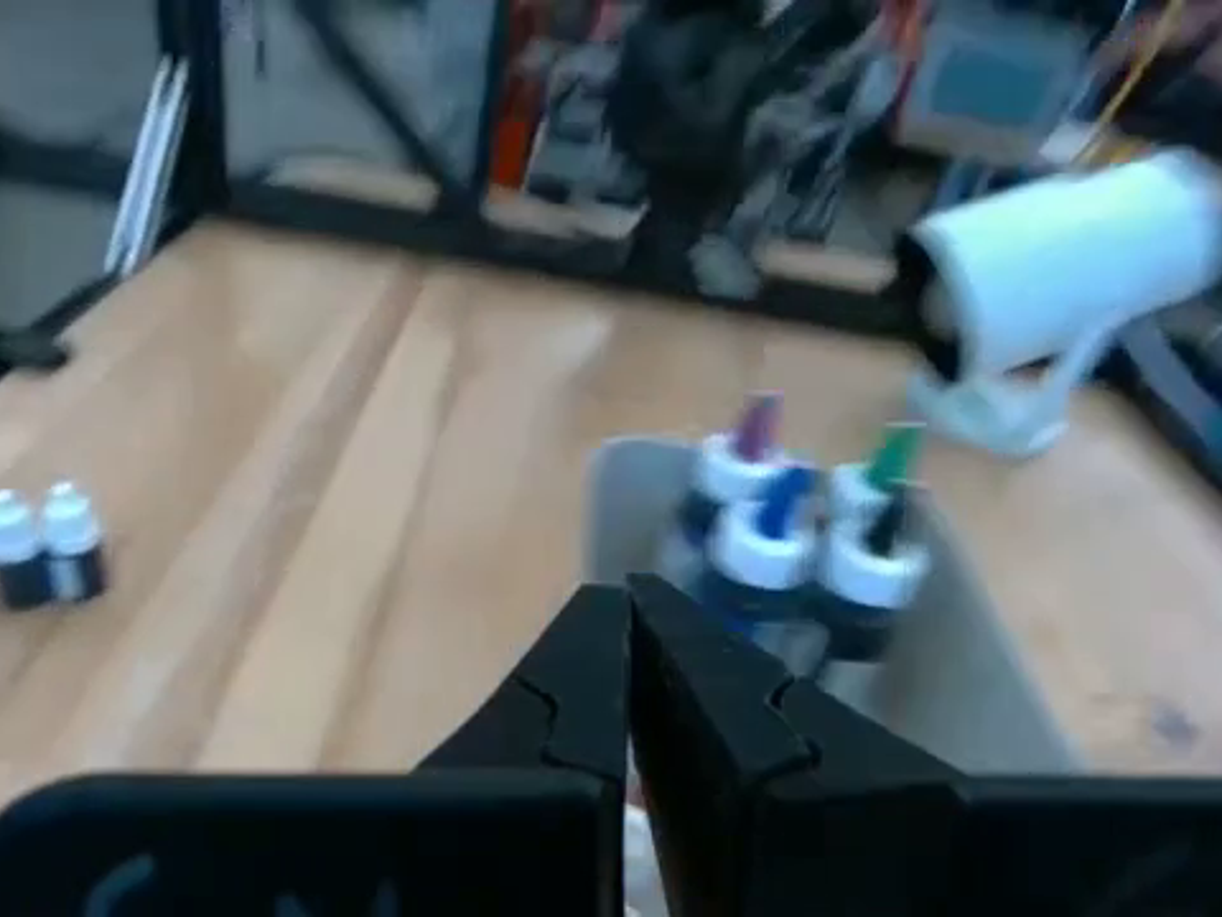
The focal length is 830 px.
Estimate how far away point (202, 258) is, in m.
0.578
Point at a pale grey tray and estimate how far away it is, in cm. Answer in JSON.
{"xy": [950, 691], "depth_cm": 29.1}
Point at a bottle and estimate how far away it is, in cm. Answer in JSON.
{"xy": [72, 533], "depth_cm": 30.1}
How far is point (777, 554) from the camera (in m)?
0.255
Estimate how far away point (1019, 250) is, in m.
0.467
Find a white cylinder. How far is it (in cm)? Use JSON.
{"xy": [1080, 250], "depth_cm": 46.2}
